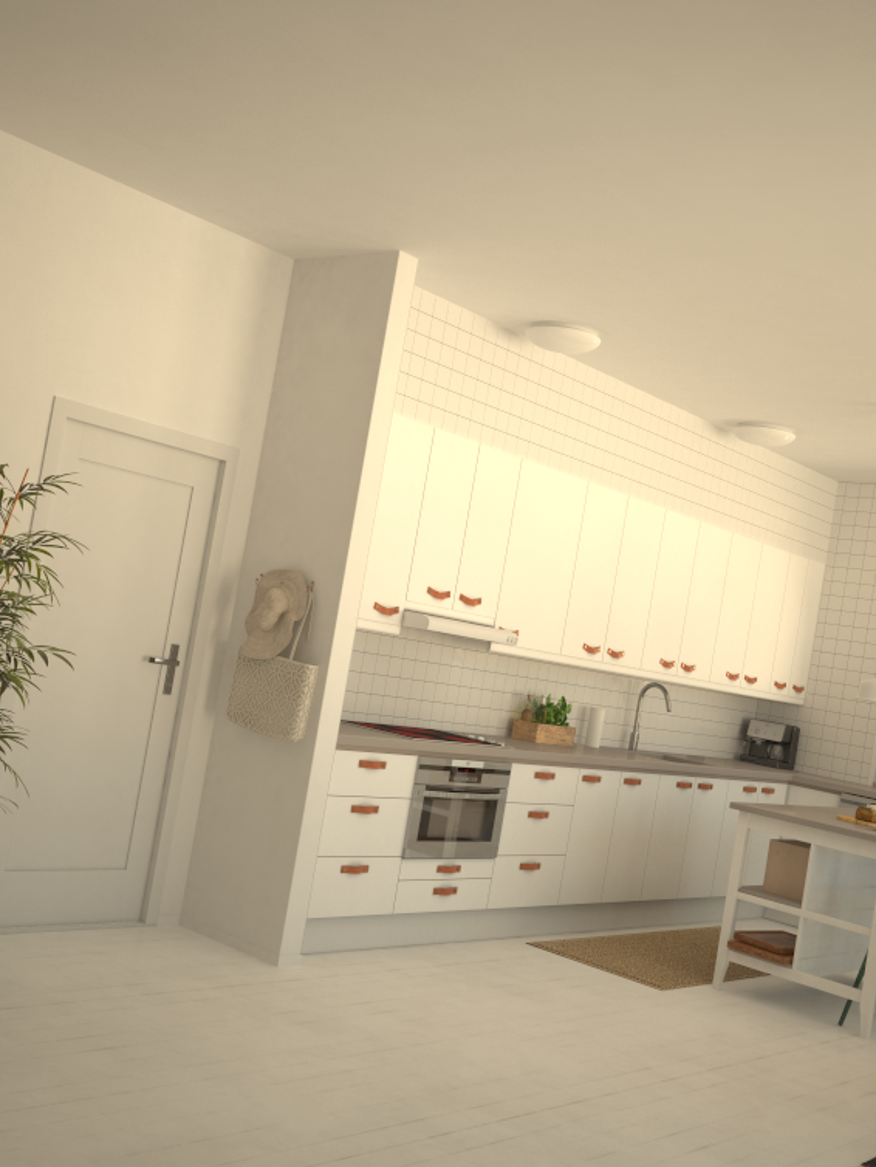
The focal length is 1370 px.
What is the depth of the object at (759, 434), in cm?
788.1
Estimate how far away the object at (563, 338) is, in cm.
639.4
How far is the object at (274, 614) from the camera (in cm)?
563.7
